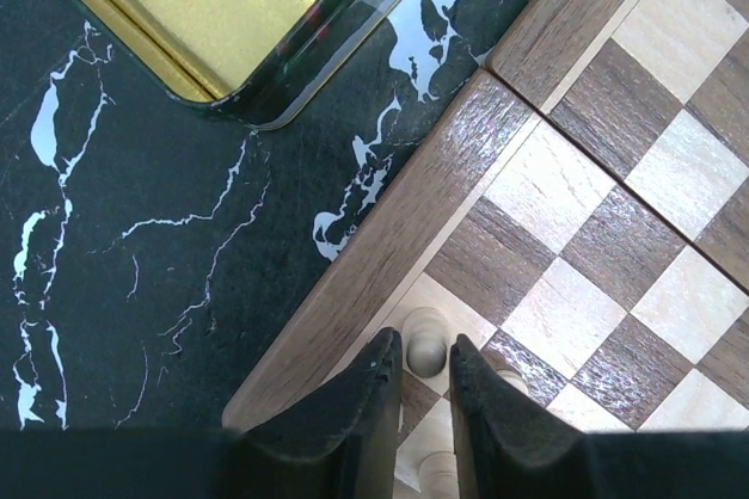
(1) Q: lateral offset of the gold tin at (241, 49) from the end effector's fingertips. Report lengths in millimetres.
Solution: left: 42 mm
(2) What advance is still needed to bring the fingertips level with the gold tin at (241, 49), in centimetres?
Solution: 3.7 cm
